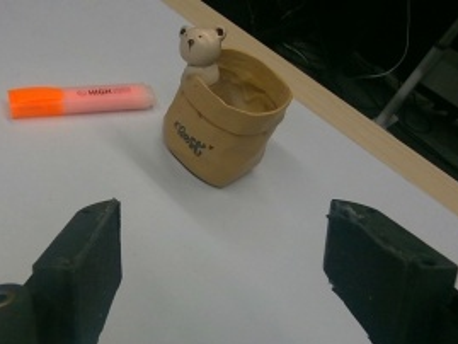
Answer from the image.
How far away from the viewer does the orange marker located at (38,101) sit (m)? approximately 0.291 m
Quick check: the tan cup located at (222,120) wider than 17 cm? no
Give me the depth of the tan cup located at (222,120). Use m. approximately 0.245 m
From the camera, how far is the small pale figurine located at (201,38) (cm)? approximately 23.4 cm
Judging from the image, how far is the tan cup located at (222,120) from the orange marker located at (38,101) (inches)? approximately 5.9 in
